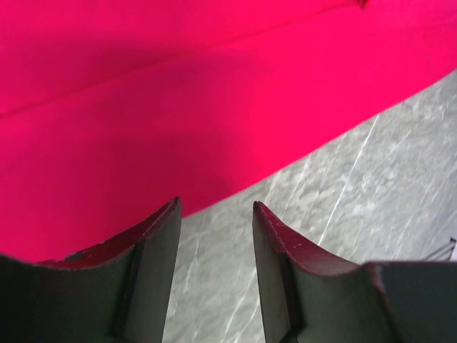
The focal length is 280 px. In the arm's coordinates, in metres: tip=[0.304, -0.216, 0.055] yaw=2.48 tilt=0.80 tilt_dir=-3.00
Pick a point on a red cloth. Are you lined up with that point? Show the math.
Red cloth: pixel (137, 103)
Where the gripper would land if lowered straight down: (184, 184)
Error right in the picture ≈ -0.026 m
Error up in the picture ≈ 0.052 m
Picture right, in the arm's axes = (cos(yaw), sin(yaw)) = (cos(2.48), sin(2.48)) = (-0.789, 0.614)
Picture up, in the arm's axes = (-sin(yaw), cos(yaw)) = (-0.614, -0.789)
Move = error right × picture right + error up × picture up = -0.026 × (-0.789, 0.614) + 0.052 × (-0.614, -0.789) = (-0.011, -0.057) m
Goal = tip + move = (0.304, -0.216) + (-0.011, -0.057) = (0.293, -0.273) m
Length of the move = √((-0.011)² + (-0.057)²) = 0.058 m
Lined up (within 0.02 m)? 0.058 ≥ 0.02, so no
